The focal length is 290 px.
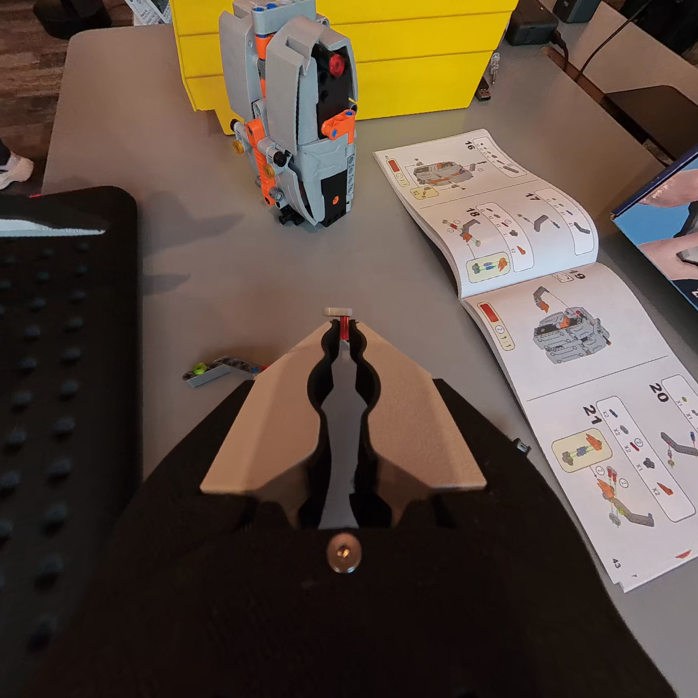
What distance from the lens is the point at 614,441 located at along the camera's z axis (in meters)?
0.180

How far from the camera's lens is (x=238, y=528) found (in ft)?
0.190

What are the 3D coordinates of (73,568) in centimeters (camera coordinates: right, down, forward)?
(-12.4, 9.8, 13.1)

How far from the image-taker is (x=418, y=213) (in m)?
0.245

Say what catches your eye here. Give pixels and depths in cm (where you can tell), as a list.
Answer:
- short red axle (344,329)
- blue toy box (661,226): 20.7 cm
- green bush (199,369): 18.4 cm
- open instruction booklet (529,321): 20.4 cm
- grey table (234,264): 22.8 cm
- yellow bin (415,56): 26.6 cm

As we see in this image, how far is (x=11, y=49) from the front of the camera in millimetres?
1639

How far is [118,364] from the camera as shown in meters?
0.177

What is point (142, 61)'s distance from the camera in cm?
34.3

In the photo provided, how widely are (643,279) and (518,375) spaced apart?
0.497 feet

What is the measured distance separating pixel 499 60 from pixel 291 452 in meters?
0.529

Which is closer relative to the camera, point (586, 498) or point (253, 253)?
point (586, 498)

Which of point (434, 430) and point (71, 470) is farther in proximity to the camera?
point (71, 470)

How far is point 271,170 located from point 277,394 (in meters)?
0.158

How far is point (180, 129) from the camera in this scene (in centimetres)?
29.5

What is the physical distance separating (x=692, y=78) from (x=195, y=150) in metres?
0.603

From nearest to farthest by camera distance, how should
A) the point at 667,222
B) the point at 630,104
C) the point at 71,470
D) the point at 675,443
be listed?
the point at 71,470
the point at 675,443
the point at 667,222
the point at 630,104

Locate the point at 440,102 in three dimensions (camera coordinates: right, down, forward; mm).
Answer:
(97, -261, 311)

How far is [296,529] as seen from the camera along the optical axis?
53 millimetres
